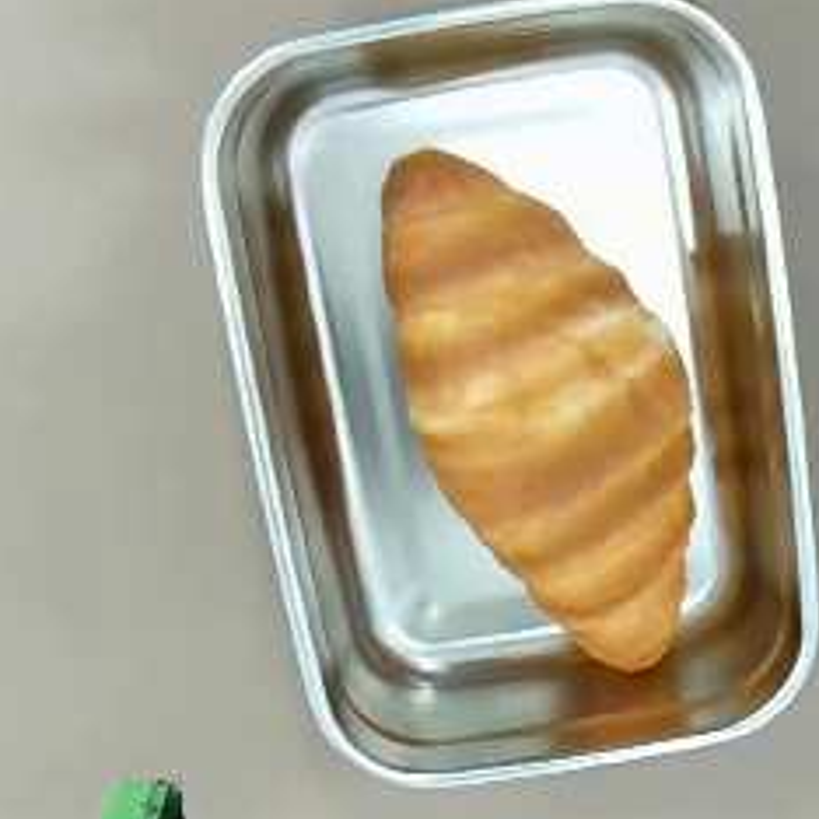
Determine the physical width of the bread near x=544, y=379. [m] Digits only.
0.066

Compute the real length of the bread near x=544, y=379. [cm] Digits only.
12.0

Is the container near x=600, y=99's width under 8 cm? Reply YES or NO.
NO

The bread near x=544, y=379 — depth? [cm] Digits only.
29.7

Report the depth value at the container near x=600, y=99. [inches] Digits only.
12.6

